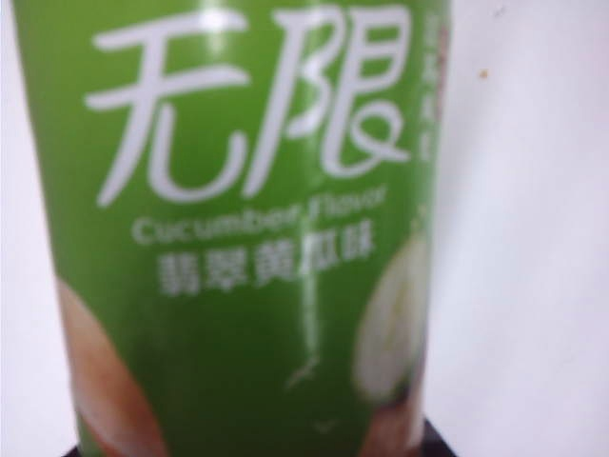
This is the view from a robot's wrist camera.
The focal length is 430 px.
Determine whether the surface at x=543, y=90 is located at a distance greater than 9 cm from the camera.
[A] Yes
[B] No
A
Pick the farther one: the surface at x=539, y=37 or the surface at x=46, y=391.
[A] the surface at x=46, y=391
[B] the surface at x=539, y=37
A
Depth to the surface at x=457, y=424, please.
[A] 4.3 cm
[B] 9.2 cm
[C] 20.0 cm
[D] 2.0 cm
C
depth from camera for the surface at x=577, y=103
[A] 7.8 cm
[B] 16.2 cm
B
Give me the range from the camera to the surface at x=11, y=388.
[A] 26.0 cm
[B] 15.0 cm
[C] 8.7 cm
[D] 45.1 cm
A
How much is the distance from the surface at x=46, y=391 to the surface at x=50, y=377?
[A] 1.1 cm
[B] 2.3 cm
A
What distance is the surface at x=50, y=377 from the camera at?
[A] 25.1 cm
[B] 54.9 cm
A
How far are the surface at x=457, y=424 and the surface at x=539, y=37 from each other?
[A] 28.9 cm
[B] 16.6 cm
B
